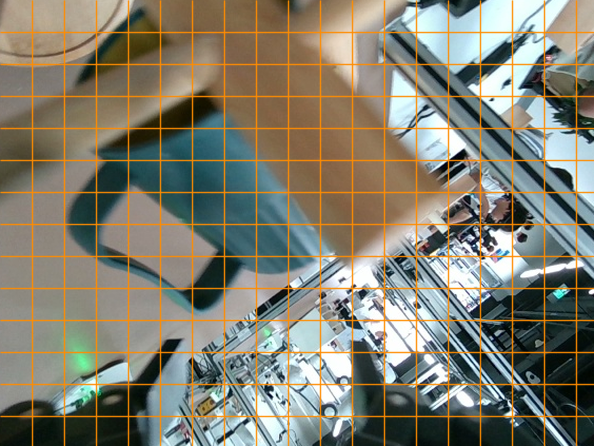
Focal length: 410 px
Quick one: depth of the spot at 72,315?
0.718m, roughly.
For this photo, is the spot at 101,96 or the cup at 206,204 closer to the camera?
The spot at 101,96 is the nearer one.
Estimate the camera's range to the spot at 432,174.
Its depth is about 0.072m.
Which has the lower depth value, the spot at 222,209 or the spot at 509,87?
Should be the spot at 222,209.
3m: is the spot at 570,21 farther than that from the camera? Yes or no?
no
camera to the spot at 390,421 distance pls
Maybe 0.104m.
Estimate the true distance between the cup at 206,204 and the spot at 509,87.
Roughly 1.538m in a straight line.
